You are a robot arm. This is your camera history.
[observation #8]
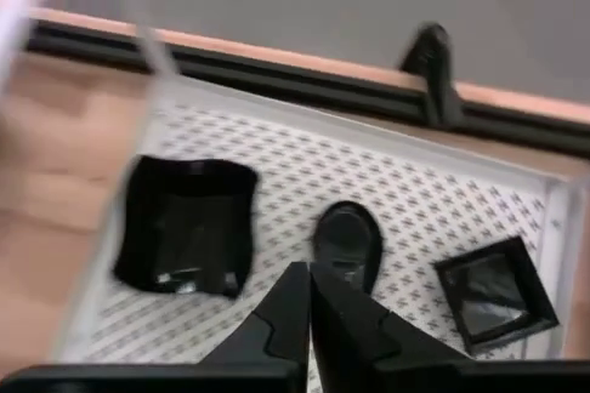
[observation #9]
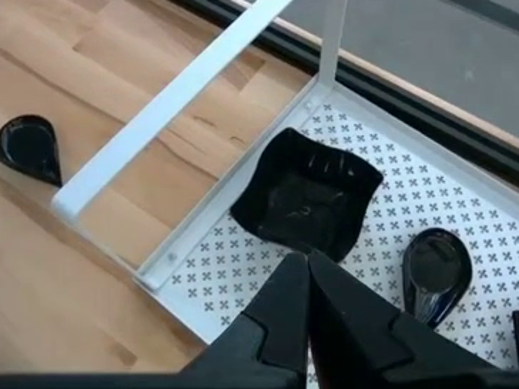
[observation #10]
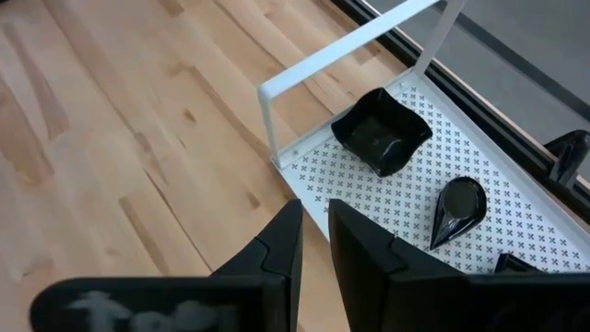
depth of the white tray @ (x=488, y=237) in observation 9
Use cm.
Depth: 35.5 centimetres.

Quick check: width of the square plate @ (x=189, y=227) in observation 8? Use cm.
Close to 8.4 centimetres.

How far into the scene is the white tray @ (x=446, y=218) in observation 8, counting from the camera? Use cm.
28.3 centimetres, roughly.

